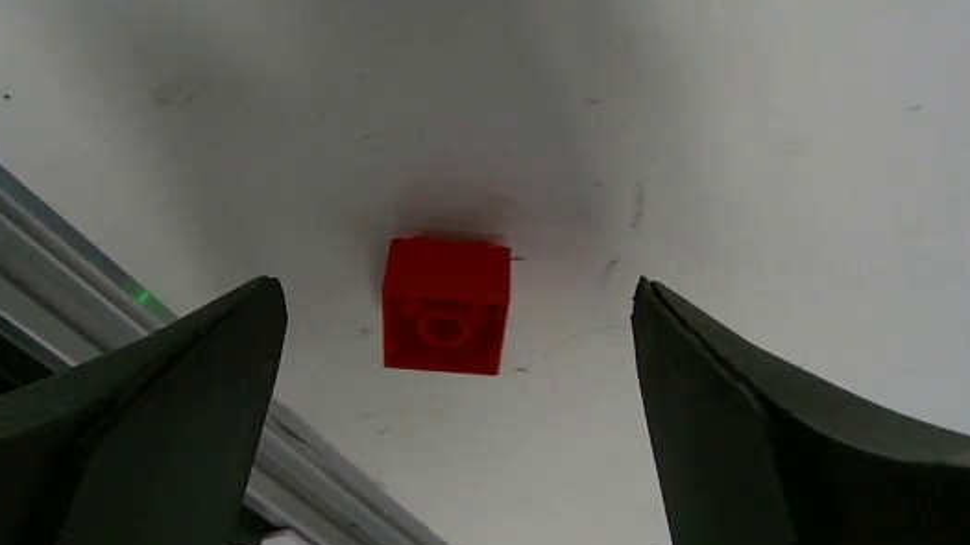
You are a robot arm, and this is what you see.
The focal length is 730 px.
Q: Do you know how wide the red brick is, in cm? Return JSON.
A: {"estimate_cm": 3.2}
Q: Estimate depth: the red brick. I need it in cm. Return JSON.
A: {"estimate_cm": 18.4}
